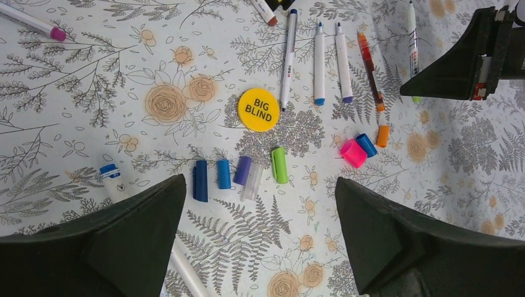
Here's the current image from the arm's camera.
How far are the gripper fingertips from the green cap located at 278,153? No need to be exact. Reply in plain English.
roughly 15 cm
Which is nearer to the fingers' tips: the orange cap located at 381,143 or the pen located at 361,38? Reply in plain English.
It's the orange cap.
